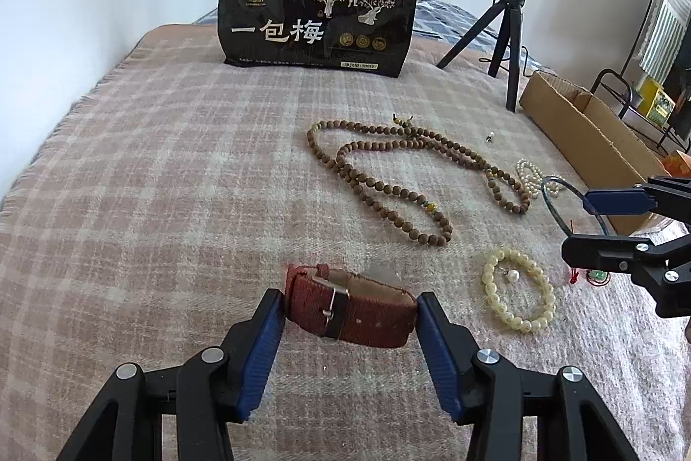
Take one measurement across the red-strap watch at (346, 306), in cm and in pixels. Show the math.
True size ≈ 5.1 cm
Endpoints: (285, 290), (414, 325)
Size in the image = √((414 - 285)² + (325 - 290)²) = 134 px
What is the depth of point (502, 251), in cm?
18.7
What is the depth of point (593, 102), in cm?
35.7
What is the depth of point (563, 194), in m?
0.250
